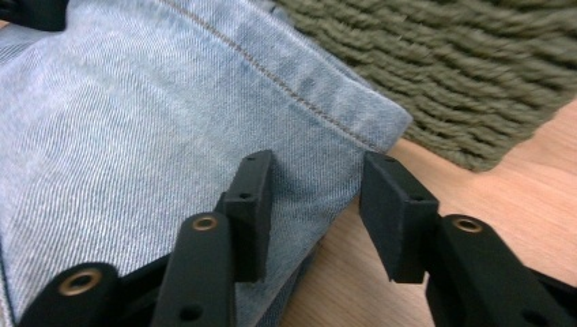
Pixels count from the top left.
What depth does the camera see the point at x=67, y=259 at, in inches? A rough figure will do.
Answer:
3 inches
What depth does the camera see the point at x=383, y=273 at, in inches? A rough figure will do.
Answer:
5 inches
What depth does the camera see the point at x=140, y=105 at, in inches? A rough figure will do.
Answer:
4 inches
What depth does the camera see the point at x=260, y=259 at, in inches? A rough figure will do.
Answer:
3 inches
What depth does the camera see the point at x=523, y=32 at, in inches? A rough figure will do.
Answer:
3 inches
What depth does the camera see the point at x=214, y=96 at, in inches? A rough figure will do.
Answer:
4 inches
